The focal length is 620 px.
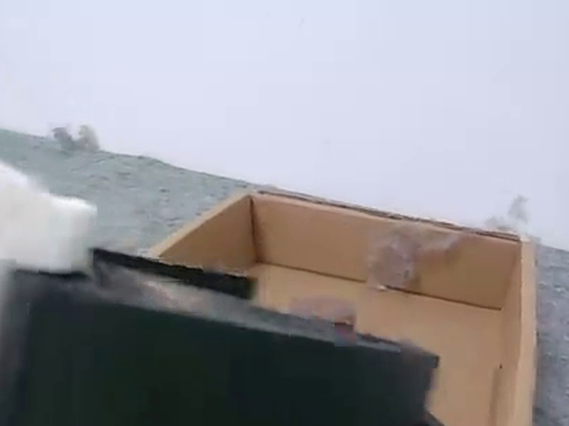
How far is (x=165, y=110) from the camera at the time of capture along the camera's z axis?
0.541m

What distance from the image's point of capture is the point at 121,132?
566mm

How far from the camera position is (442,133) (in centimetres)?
44.9

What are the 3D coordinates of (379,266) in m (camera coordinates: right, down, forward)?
(0.054, 0.031, 0.350)

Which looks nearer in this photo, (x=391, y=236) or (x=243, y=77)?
(x=391, y=236)

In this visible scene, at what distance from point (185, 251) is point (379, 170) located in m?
0.216

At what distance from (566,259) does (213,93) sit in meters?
0.301

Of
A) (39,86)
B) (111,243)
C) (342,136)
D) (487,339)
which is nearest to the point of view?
(487,339)

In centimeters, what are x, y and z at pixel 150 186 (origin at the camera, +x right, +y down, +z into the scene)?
(-10.3, -2.0, 49.6)

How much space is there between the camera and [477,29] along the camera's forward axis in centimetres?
41.6

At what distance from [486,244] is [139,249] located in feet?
0.678

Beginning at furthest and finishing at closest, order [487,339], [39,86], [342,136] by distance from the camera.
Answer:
[39,86] → [342,136] → [487,339]

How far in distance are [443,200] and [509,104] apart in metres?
0.085

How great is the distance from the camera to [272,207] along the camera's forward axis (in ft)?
1.196

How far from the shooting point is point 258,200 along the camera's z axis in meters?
0.367

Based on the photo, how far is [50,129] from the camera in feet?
1.957

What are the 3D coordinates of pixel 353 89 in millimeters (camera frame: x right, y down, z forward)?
(51, -92, 466)

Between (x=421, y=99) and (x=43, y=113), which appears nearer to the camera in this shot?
(x=421, y=99)

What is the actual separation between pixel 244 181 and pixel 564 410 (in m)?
0.335

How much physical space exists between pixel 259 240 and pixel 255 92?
0.167 m

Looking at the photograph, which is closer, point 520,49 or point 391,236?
point 391,236

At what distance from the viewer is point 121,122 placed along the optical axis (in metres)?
0.563

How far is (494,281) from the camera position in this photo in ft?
1.067
